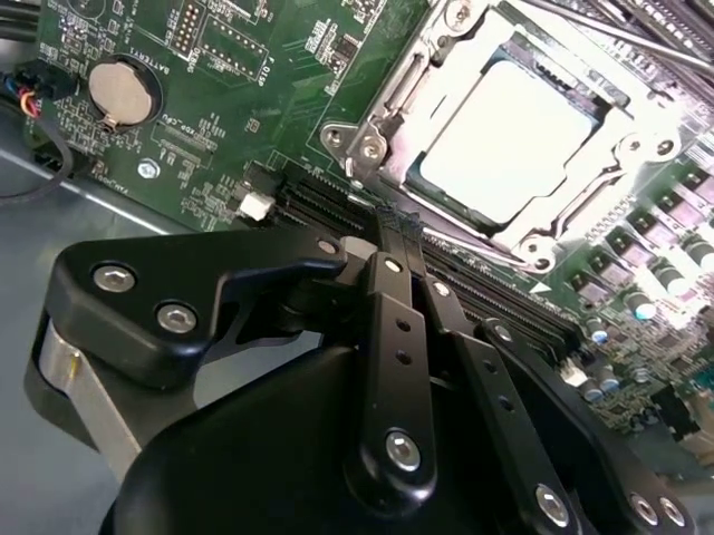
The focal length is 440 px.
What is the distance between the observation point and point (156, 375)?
6.8 centimetres

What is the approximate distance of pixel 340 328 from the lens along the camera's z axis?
0.111 metres

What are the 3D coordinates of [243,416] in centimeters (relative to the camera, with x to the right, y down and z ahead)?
(-1.6, 2.2, 6.5)

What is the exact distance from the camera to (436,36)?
126mm

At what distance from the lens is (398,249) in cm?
13.4

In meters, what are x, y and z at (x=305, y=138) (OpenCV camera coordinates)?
(-0.017, -0.043, 0.151)

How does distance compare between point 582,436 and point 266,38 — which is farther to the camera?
point 266,38

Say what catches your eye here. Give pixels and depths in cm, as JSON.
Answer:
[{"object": "cpu", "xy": [508, 138], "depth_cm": 13.8}]

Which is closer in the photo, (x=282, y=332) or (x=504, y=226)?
(x=282, y=332)

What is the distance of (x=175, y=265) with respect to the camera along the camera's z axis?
0.082m

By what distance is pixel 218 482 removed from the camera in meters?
0.055

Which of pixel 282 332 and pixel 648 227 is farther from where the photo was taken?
pixel 648 227

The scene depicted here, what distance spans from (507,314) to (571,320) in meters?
0.029

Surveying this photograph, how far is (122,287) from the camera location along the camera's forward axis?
2.83 inches

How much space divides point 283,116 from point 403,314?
86mm

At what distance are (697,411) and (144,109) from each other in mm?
264

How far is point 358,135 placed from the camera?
0.145 meters

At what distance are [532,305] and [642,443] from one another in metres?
0.110
